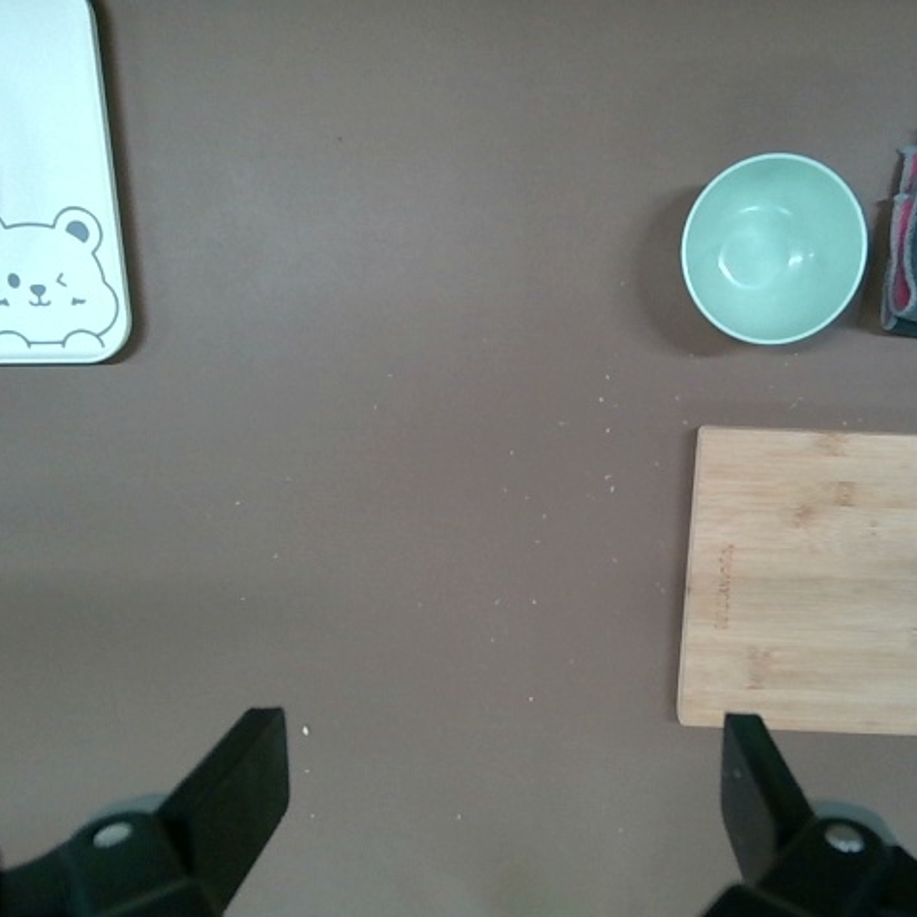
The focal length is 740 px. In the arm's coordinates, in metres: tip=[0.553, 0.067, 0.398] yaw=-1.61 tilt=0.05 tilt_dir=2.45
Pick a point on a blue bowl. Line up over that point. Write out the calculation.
Blue bowl: at (774, 234)
Where the gripper would land: (559, 455)
Offset right in the picture ~ 0.152 m
Offset up in the picture ~ 0.158 m
Picture right, in the arm's axes = (cos(yaw), sin(yaw)) = (cos(-1.61), sin(-1.61)) = (-0.039, -0.999)
Picture up, in the arm's axes = (-sin(yaw), cos(yaw)) = (0.999, -0.039)
Move = offset right * picture right + offset up * picture up = 0.152 * (-0.039, -0.999) + 0.158 * (0.999, -0.039) = (0.152, -0.158) m
Goal = tip + move = (0.553, 0.067) + (0.152, -0.158) = (0.705, -0.091) m
Distance to move = sqrt(0.152**2 + (-0.158)**2) = 0.219 m
Lined up before moving (within 0.02 m)? 0.219 >= 0.02, so no
